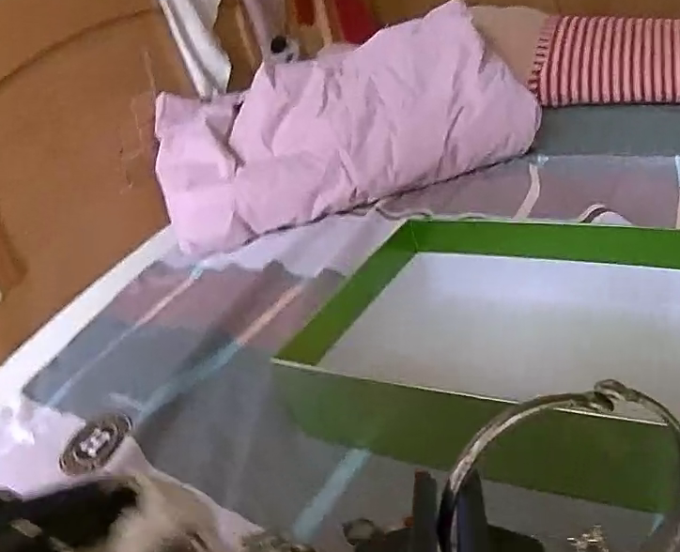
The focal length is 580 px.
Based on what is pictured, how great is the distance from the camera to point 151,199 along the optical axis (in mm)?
853

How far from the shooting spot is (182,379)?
505 millimetres

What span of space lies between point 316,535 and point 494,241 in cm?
27.5

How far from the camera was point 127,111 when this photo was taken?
2.647 feet

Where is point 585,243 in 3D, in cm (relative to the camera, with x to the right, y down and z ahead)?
(18.9, -2.8, 42.1)

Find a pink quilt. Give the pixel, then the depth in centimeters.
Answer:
(347, 135), 74.7 centimeters

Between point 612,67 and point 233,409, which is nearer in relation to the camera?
point 233,409

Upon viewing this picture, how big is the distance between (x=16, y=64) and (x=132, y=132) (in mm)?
224

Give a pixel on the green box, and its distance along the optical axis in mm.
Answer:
(516,342), 426 mm

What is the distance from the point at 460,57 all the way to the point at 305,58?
49.3 cm

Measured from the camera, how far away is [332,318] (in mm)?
434

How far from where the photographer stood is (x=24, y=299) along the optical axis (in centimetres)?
67.5

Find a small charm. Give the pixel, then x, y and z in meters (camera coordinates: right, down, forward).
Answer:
[591,545], at (0.127, 0.140, 0.256)

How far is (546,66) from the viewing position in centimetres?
95.4

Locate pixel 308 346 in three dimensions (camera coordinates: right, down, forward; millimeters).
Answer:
(-23, 50, 413)

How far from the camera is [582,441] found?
0.860 feet

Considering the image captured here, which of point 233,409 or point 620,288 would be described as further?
point 233,409

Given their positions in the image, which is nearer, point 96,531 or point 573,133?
point 96,531

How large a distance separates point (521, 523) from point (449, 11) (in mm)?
803

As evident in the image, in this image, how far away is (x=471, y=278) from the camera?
0.49m
